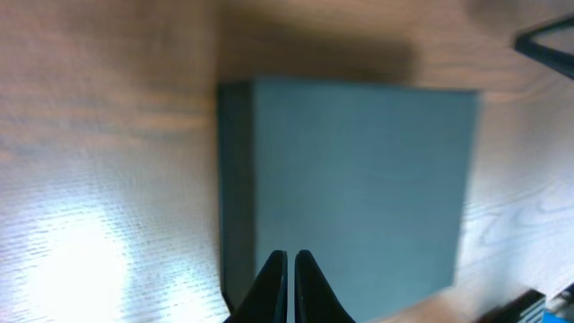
[request] How far is the point at (160, 222) beyond the point at (277, 261) as seen from the camera? In centimetres, please.
[reply] ~13.6 centimeters.
[request] Work out how far the point at (433, 95) is from the camera's viewpoint. In centimetres, please.
[reply] ~21.4 centimeters.
[request] Which is the more distant of the point at (456, 243) and the point at (311, 134)?
[reply] The point at (456, 243).
[request] Work out which of the point at (430, 60) and the point at (251, 84) is closer to the camera.
[reply] The point at (251, 84).
